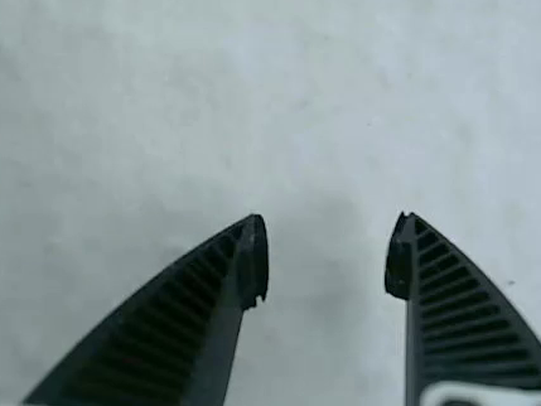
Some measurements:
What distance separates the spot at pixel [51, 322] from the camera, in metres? ~0.207 m
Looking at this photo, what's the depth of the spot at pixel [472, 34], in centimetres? ~21.9 cm
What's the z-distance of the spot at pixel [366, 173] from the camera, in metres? ~0.215 m
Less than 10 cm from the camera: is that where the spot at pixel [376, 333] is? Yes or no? No
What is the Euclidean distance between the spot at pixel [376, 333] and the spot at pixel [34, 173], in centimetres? ~13.5 cm
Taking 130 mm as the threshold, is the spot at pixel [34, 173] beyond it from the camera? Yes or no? Yes
